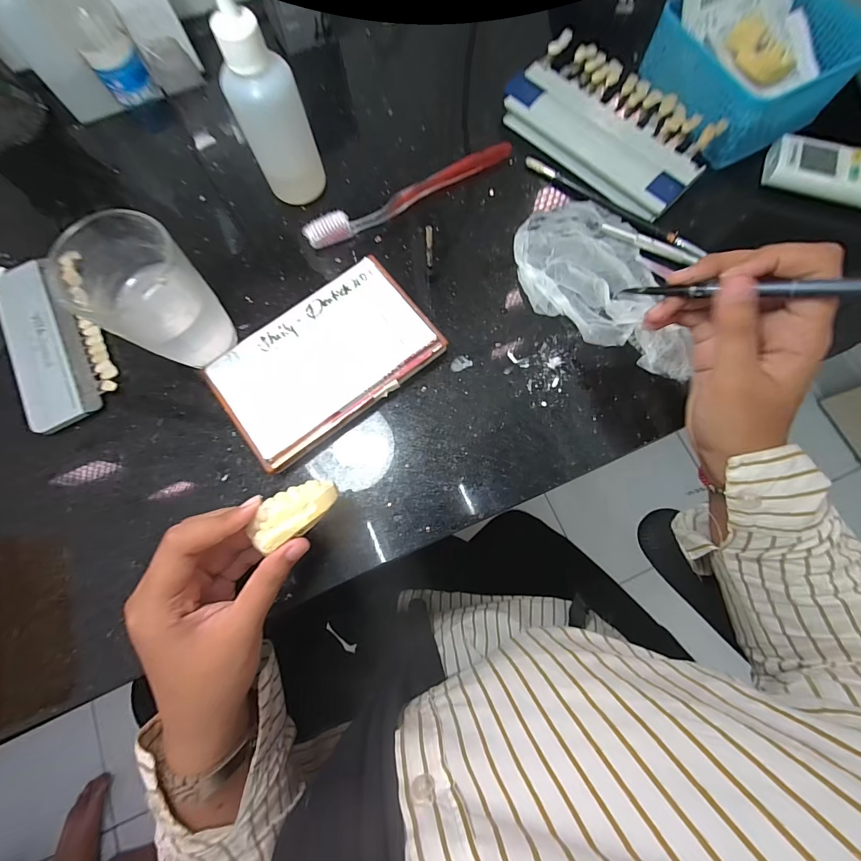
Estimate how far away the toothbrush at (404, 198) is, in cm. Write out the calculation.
Edges: (306, 239), (511, 155)
Actual size across the view: about 18.5 cm
Size in the image = sqrt((511 - 306)^2 + (239 - 155)^2) = 222 px
Focal length: about 390 px
Depth = focal length * actual size / size in the image = 390 * 18.5 / 222 = 32.5 cm
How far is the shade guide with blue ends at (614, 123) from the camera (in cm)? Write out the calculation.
Edges: (518, 73), (695, 181)
Actual size across the view: about 17.2 cm
Size in the image = sqrt((695 - 518)^2 + (181 - 73)^2) = 207 px
Depth = focal length * actual size / size in the image = 390 * 17.2 / 207 = 32.4 cm
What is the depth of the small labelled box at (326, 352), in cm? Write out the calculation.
Edges: (234, 425), (411, 299)
Actual size across the view: about 15.7 cm
Size in the image = sqrt((411 - 234)^2 + (425 - 299)^2) = 217 px
Depth = focal length * actual size / size in the image = 390 * 15.7 / 217 = 28.2 cm
